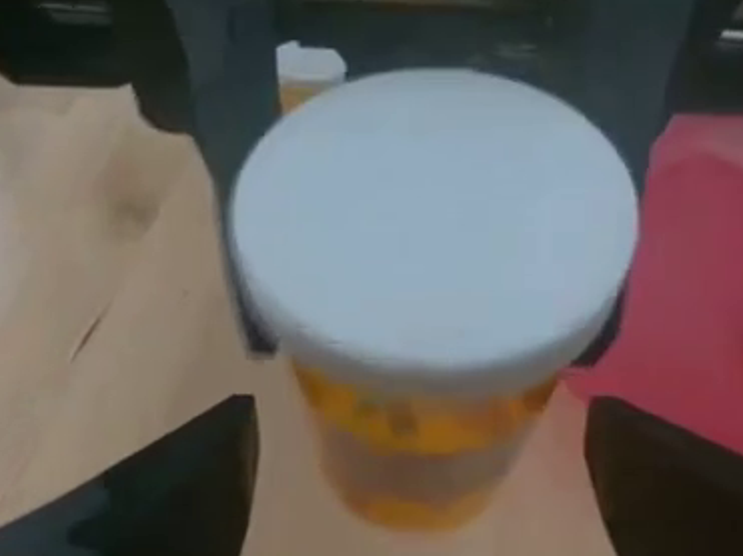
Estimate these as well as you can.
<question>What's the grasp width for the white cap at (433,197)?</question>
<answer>4.6 cm</answer>
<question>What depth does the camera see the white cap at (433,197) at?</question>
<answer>7.6 cm</answer>
